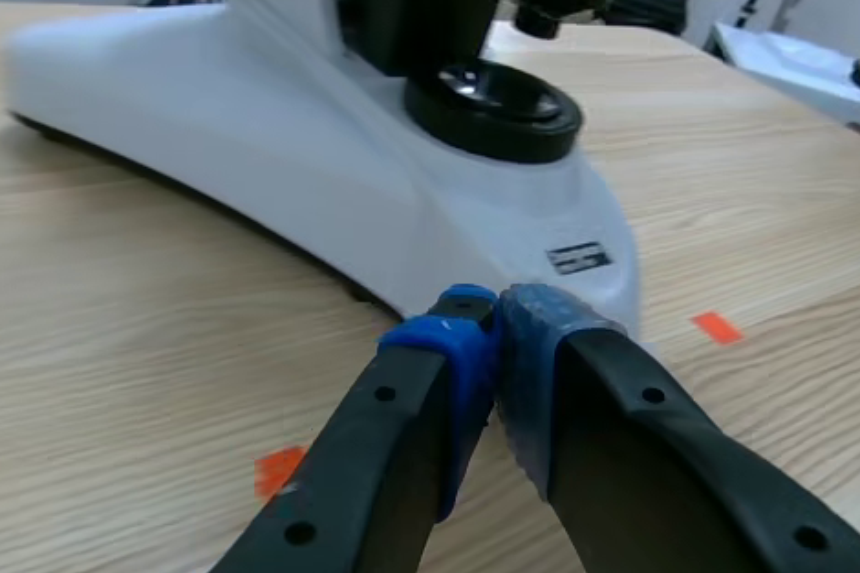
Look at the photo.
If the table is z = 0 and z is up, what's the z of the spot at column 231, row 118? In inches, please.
1.9 inches

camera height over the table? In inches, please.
6.7 inches

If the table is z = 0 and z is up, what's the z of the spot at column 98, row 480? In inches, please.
0.0 inches

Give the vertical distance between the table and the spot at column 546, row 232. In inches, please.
2.3 inches

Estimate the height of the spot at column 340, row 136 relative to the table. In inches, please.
2.3 inches

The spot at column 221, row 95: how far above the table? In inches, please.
2.0 inches

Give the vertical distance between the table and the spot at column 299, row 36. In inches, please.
2.8 inches

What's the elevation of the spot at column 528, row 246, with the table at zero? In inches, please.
2.2 inches

